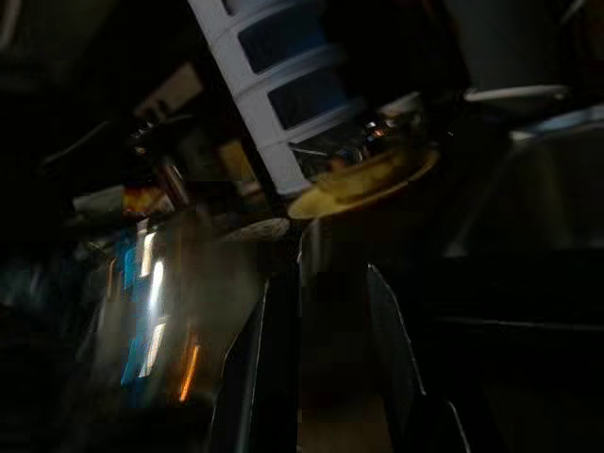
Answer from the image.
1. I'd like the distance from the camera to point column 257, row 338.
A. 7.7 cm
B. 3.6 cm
A
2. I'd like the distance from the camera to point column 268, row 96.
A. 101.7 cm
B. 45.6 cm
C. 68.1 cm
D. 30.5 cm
C
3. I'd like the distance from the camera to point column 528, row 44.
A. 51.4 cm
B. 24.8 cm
A
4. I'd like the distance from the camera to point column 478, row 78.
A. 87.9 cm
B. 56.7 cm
B
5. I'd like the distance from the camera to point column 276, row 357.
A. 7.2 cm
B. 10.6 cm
A
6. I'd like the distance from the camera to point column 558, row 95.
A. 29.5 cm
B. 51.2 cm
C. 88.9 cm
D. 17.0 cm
B
